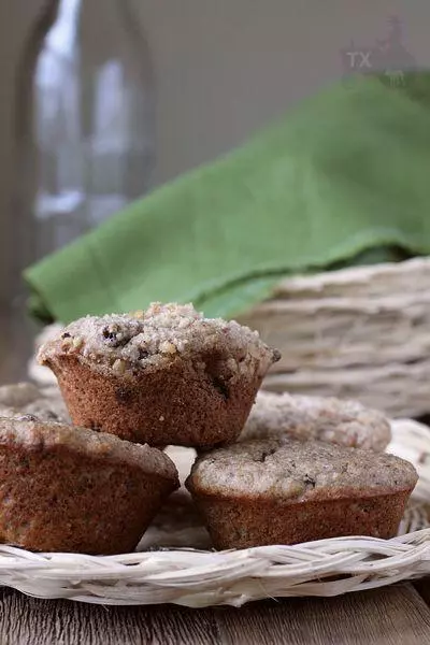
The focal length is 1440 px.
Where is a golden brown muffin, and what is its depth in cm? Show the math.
Location: (159, 374)
Edges: (39, 359), (260, 381)
Size in pixels = √((260 - 39)² + (381 - 359)²) = 222 px
Real size ≈ 7.1 cm
Distance = focal length × real size / size in pixels = 1440 × 7.1 / 222 = 46.1 cm
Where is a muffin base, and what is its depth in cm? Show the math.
Location: (300, 519)
Edges: (205, 524), (401, 515)
Size in pixels = √((401 - 205)² + (524 - 515)²) = 196 px
Real size ≈ 6.0 cm
Distance = focal length × real size / size in pixels = 1440 × 6.0 / 196 = 44.1 cm
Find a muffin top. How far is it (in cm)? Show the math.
Location: (158, 340)
Edges: (44, 344), (276, 353)
Size in pixels = √((276 - 44)² + (353 - 344)²) = 232 px
Real size ≈ 7.4 cm
Distance = focal length × real size / size in pixels = 1440 × 7.4 / 232 = 45.9 cm
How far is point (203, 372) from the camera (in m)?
0.462
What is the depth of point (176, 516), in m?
0.502
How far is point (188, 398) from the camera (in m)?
0.460
